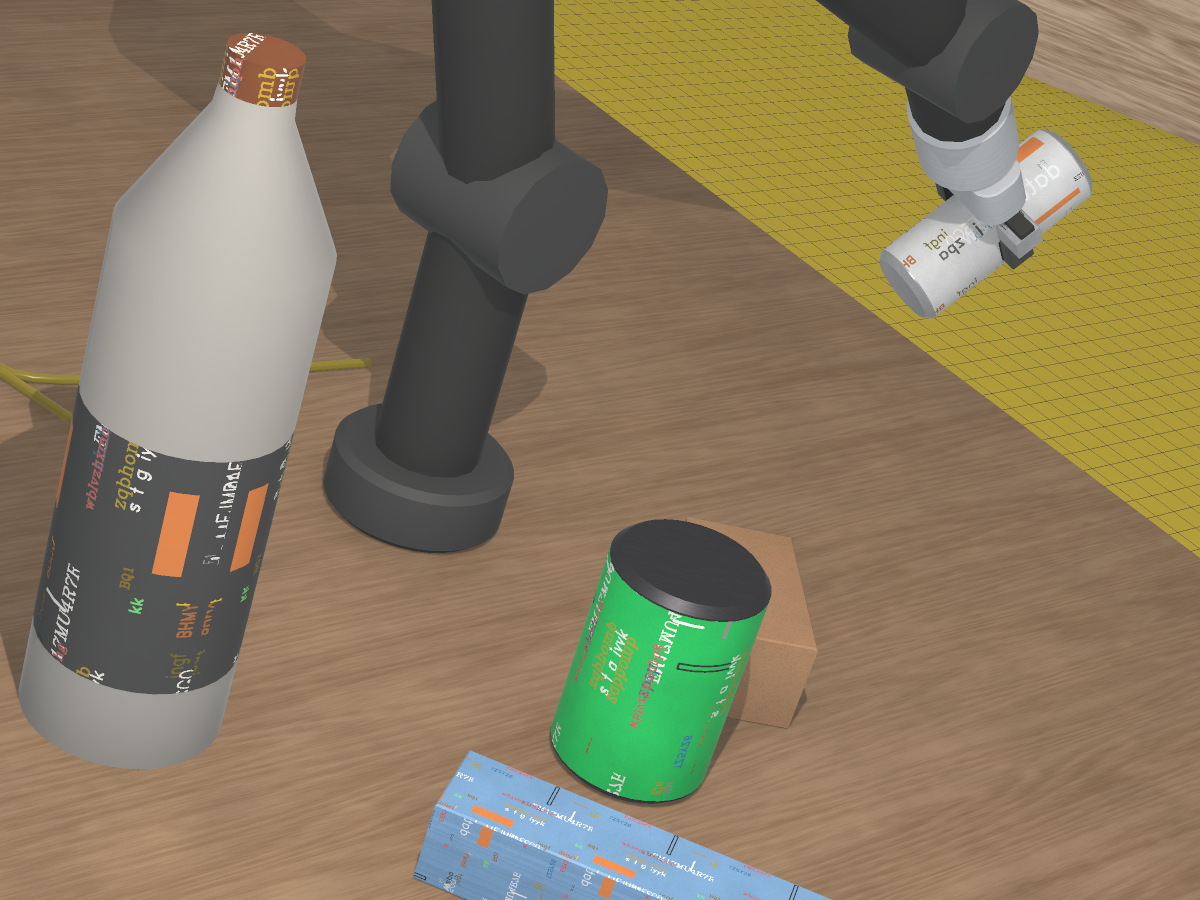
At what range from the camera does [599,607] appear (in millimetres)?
1120

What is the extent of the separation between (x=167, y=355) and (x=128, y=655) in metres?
0.140

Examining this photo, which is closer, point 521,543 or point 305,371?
point 305,371

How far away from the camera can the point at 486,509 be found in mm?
1274

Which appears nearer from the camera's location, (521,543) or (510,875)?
(510,875)

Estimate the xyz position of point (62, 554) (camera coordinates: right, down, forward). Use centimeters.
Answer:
(-21.8, 4.2, 103.7)

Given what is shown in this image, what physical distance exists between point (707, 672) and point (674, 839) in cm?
8.1

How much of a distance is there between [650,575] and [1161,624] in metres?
0.428

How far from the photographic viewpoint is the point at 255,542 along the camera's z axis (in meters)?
1.042

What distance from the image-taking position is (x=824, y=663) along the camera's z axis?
4.224 feet

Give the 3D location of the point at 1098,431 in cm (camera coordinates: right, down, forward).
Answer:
(60.5, -2.2, 310.0)

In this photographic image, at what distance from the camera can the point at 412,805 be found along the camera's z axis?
3.615 feet

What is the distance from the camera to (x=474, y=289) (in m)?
1.218

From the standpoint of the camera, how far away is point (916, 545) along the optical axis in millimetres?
1416

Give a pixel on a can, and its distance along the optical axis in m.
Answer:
[972,243], 1.573 m

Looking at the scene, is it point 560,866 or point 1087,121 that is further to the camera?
point 1087,121

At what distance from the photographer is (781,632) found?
3.966 ft

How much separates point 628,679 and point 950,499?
16.27 inches
